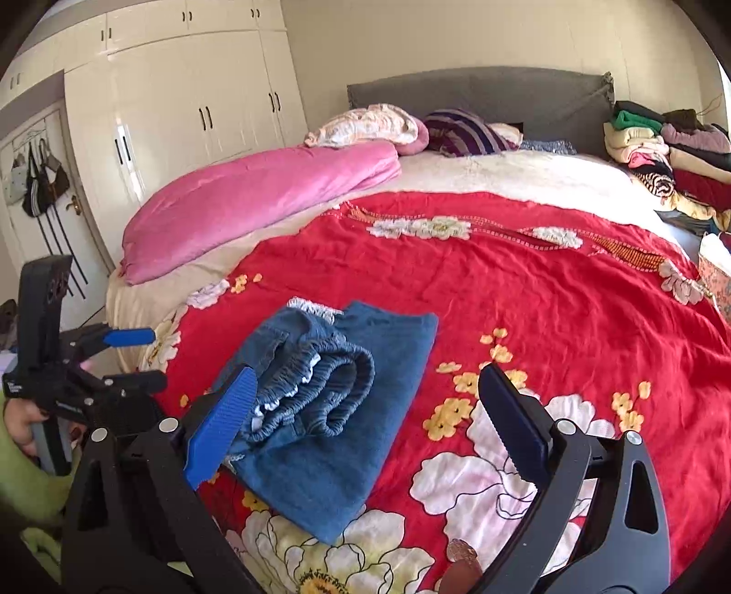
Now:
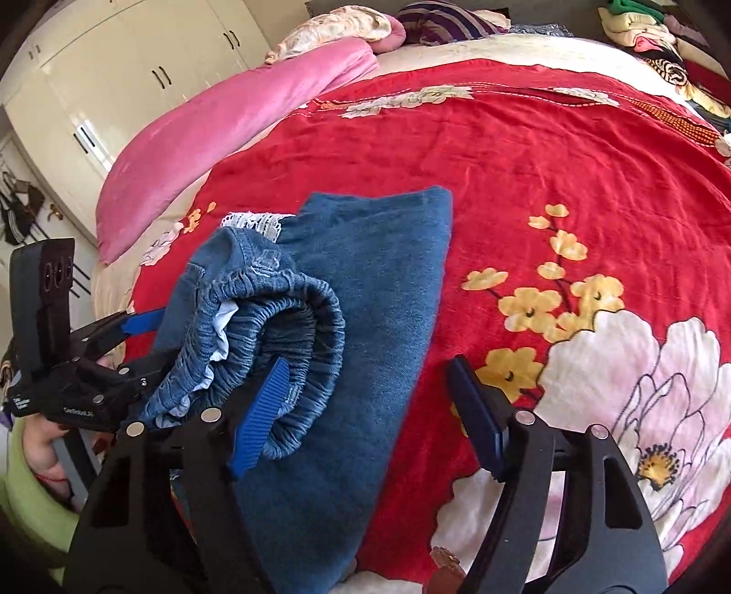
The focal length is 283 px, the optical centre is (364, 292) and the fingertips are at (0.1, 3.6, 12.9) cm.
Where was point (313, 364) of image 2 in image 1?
[353, 391]
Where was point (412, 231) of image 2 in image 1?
[414, 337]
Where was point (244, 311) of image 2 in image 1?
[324, 360]
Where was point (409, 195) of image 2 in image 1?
[414, 316]
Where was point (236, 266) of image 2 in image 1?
[314, 335]
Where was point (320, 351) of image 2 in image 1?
[357, 385]
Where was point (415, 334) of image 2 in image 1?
[410, 386]
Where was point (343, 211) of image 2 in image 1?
[374, 318]
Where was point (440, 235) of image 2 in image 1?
[428, 342]
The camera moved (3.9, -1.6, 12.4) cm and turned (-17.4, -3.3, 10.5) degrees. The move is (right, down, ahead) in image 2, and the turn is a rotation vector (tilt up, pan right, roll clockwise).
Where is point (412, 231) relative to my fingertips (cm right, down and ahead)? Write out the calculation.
In image 1: (414, 337)
Lens distortion: small
With the camera's turn undone = (414, 337) rotated by (17.4, 3.3, -10.5) degrees = (431, 239)
Parallax in x = 431 - 412 = 19 px
Pixels from centre = 431 - 364 = 67 px
Depth = (focal length * move right - pixels from centre * move ahead) / parallax = (283 * 3.9 - 67 * 12.4) / 19 = (1103.7 - 830.8) / 19 = 272.9 / 19 = 14.4 cm
Right of the camera = (x - centre x) * depth / focal length = (412 - 364) * 14.4 / 283 = 2.4 cm
Down from the camera = (y - centre y) * depth / focal length = (231 - 292) * 14.4 / 283 = -3.1 cm
From the fingertips = (right, down, depth) - fingertips = (2.4, -3.1, 14.4) - (0.1, 3.6, 12.9) = (2.3, -6.7, 1.5) cm
If I closed now, would that point be between the fingertips? no
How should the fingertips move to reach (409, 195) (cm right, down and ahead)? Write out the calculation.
In image 1: (414, 316)
Lens distortion: too large to triangulate
Estimated depth: about 15.9 cm
Right of the camera: about 2.6 cm
Down from the camera: about -5.7 cm
From the fingertips = (right, down, depth) - fingertips = (2.6, -5.7, 15.9) - (0.1, 3.6, 12.9) = (2.5, -9.3, 3.0) cm
If I closed now, would that point be between the fingertips? no
